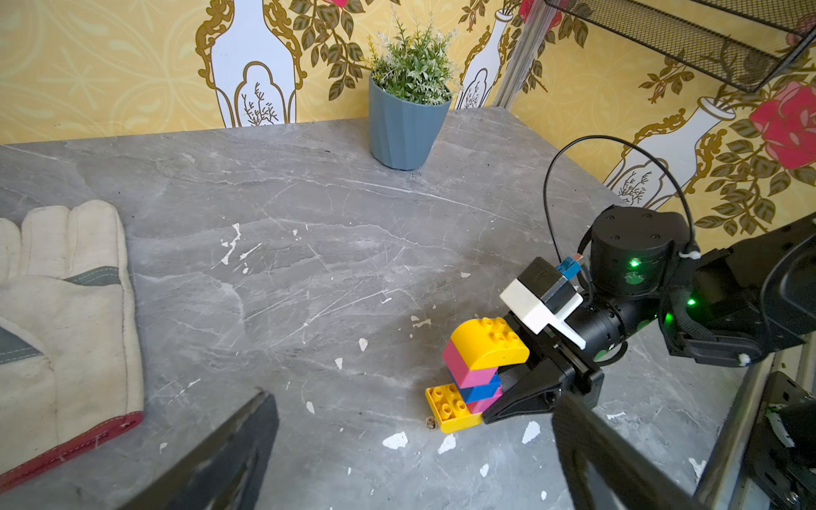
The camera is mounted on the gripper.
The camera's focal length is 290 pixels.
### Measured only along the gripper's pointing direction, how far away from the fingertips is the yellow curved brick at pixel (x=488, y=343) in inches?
3.7

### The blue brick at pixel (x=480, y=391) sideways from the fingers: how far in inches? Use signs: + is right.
2.3

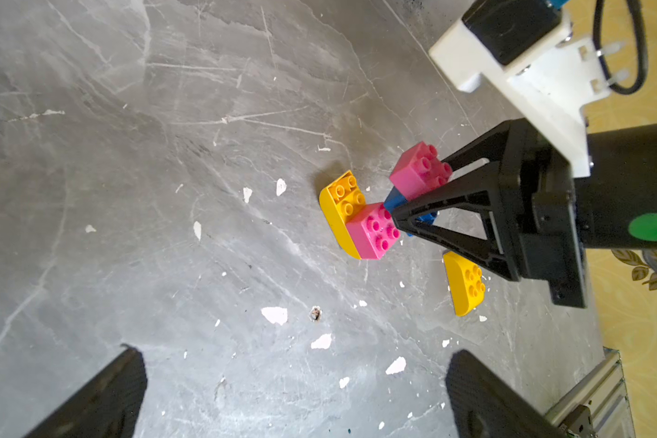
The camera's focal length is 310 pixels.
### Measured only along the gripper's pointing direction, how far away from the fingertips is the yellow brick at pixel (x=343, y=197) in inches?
6.5

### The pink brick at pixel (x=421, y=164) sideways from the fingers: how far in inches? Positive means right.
3.5

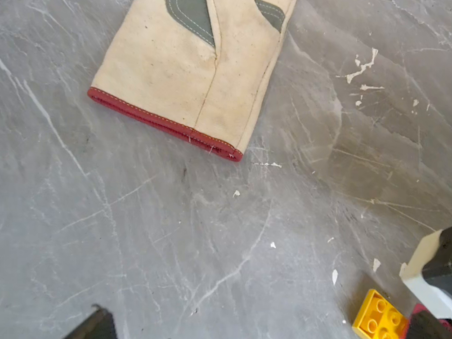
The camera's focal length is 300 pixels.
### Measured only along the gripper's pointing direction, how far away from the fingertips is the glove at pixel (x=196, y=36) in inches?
8.7

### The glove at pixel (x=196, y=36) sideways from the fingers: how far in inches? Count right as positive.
-2.1

